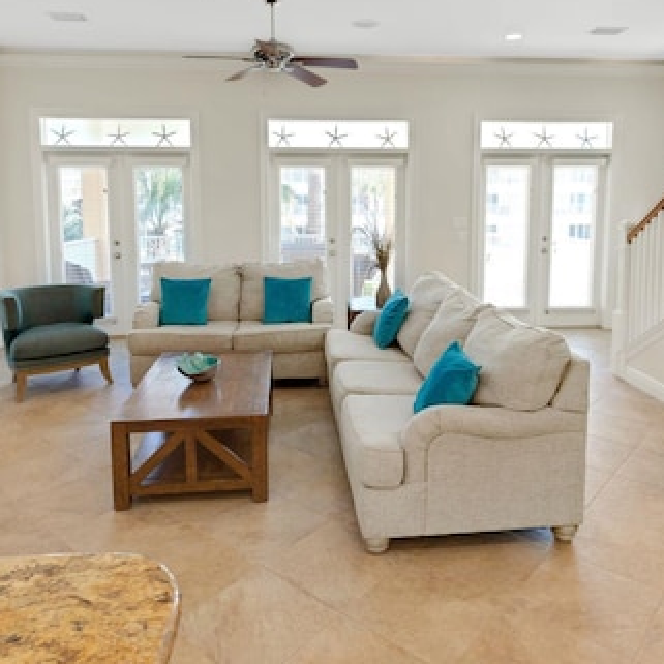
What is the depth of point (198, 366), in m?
3.598
